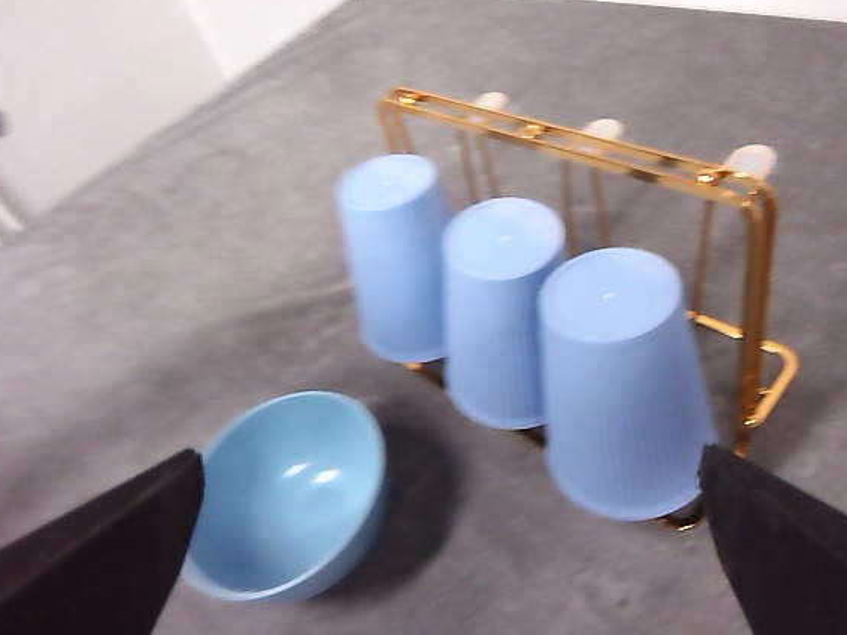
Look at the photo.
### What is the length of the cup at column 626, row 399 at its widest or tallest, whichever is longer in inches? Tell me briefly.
About 5 in, I think.

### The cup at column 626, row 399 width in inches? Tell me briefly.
Approximately 3 in.

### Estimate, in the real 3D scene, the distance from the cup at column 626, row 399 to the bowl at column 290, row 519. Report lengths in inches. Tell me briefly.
About 9 in.

